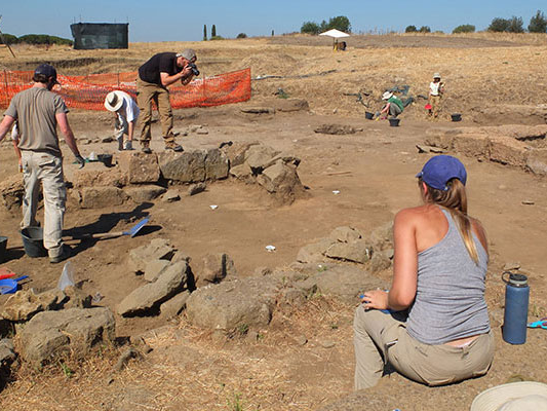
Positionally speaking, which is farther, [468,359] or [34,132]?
[34,132]

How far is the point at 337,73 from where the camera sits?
23.6 m

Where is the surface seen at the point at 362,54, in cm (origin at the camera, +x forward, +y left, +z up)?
(2811, -482, 811)

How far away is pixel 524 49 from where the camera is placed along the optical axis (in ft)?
82.2

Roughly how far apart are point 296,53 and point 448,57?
1247 cm

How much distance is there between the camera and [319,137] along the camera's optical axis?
14387 mm

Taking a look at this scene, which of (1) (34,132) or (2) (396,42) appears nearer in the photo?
(1) (34,132)

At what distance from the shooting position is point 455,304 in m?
2.73

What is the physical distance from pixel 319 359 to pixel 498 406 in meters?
1.70

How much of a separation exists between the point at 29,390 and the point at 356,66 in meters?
23.5

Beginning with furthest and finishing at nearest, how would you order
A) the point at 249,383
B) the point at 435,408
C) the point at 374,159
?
the point at 374,159 > the point at 249,383 > the point at 435,408

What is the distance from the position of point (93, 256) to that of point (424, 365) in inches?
192

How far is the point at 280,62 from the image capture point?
27.5 meters

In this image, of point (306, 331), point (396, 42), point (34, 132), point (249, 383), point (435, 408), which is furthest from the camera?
point (396, 42)

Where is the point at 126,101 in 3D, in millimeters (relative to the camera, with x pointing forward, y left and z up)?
(10889, 3071, 2180)

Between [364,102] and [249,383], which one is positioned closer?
[249,383]

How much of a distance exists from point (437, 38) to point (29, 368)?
43794mm

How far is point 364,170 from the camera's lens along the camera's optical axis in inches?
418

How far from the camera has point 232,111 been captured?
18.0 metres

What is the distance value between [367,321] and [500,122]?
1396cm

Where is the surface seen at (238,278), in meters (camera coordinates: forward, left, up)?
(5.28, 0.35, -0.74)

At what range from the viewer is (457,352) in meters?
2.75

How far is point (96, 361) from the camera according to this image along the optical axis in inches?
149
